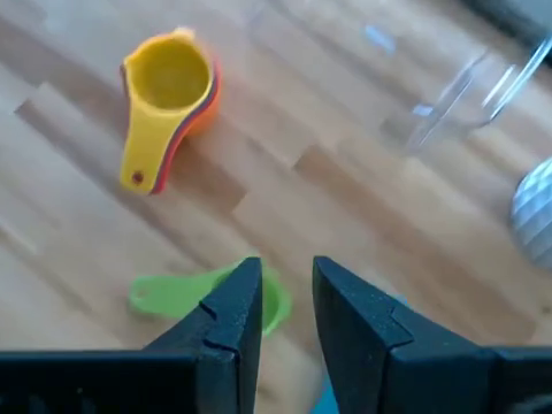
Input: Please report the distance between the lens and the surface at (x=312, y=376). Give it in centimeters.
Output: 34.7 cm.
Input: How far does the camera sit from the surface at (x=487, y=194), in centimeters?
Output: 39.7 cm.
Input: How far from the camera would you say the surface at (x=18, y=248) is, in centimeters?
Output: 33.3 cm.
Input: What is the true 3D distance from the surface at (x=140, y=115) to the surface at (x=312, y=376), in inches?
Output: 10.9 in.
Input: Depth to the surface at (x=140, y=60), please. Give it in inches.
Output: 12.5 in.
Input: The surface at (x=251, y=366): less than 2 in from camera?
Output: No.
